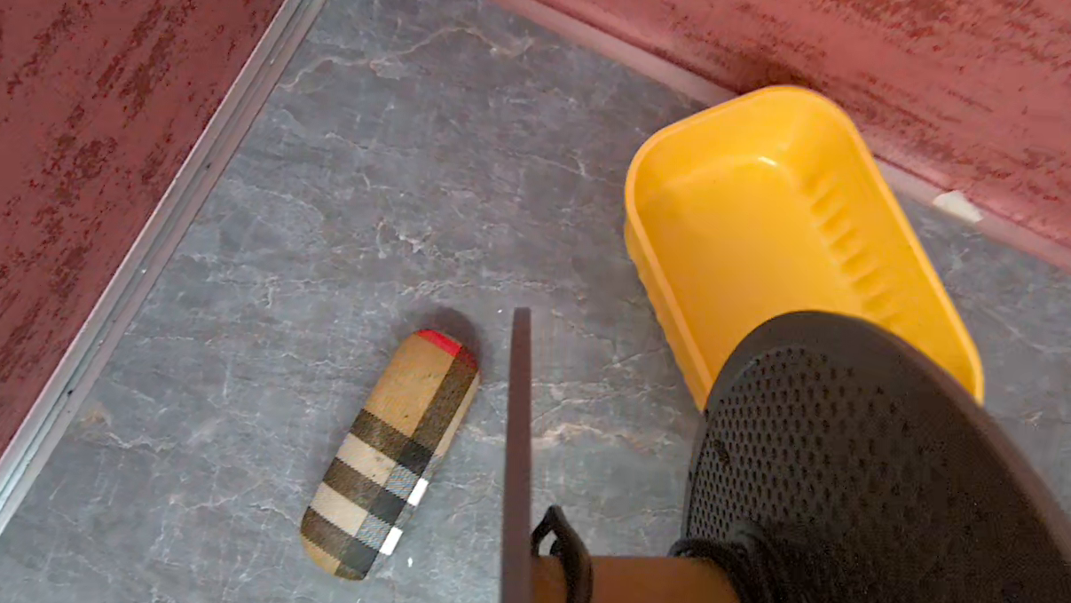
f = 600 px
Q1. Does the plaid case fit in 9 centimetres of space side to side?
A1. Yes.

Q2. Length of the straight line joining the plaid case at pixel [364, 502] and the yellow tub at pixel [766, 221] in centimeters? No need to be exact.
A2. About 34 centimetres.

Q3. Who's farther from the camera here, the yellow tub or the plaid case?
A3. The yellow tub.

